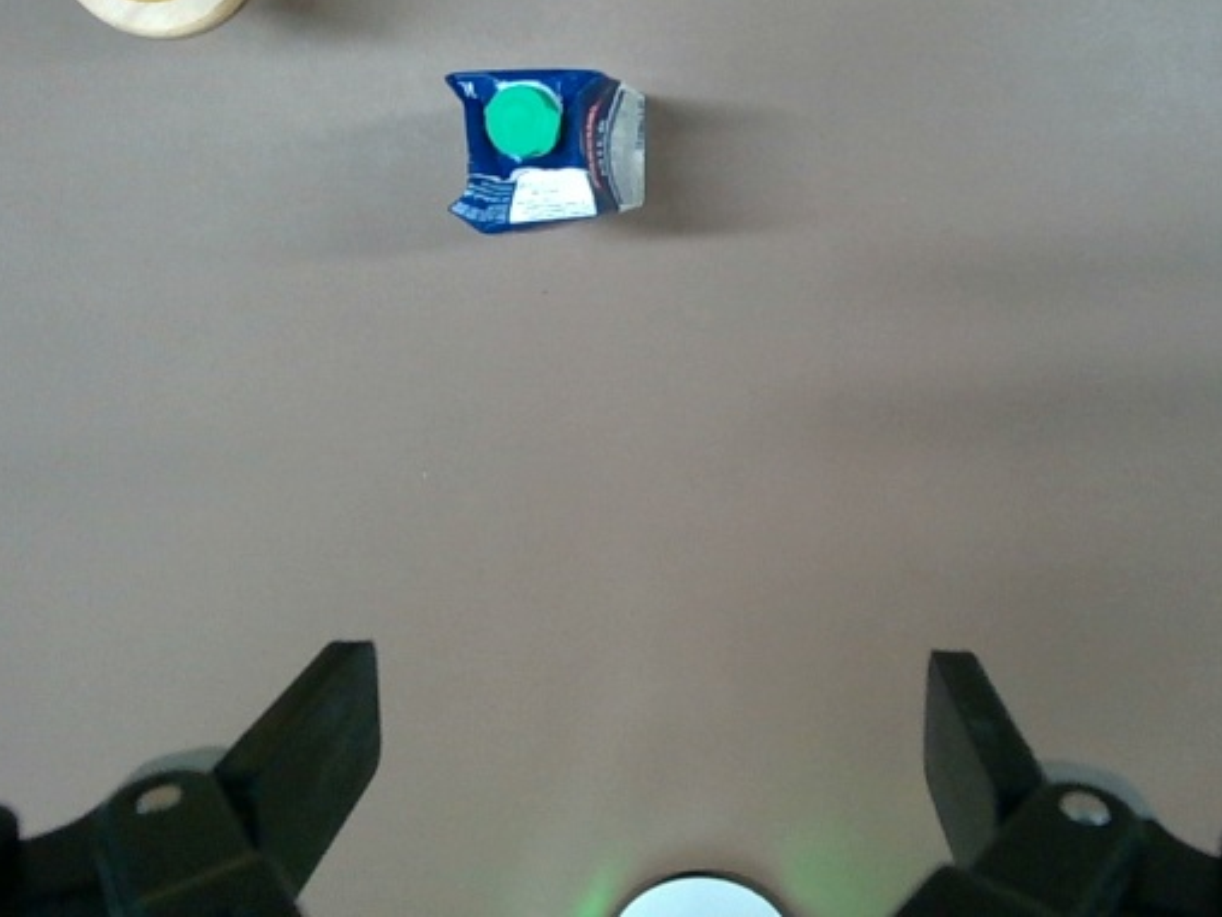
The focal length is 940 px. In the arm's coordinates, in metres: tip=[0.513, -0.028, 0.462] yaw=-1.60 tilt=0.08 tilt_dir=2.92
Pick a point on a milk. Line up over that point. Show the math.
Milk: at (547, 148)
Where the gripper would land: (707, 328)
Offset right in the picture ≈ -0.063 m
Offset up in the picture ≈ 0.109 m
Picture right, in the arm's axes = (cos(yaw), sin(yaw)) = (cos(-1.60), sin(-1.60)) = (-0.029, -1.000)
Picture up, in the arm's axes = (-sin(yaw), cos(yaw)) = (1.000, -0.029)
Move = offset right × picture right + offset up × picture up = -0.063 × (-0.029, -1.000) + 0.109 × (1.000, -0.029) = (0.111, 0.060) m
Goal = tip + move = (0.513, -0.028) + (0.111, 0.060) = (0.624, 0.032) m
Length of the move = √(0.111² + 0.060²) = 0.126 m
Lined up before moving (within 0.02 m)? 0.126 ≥ 0.02, so no
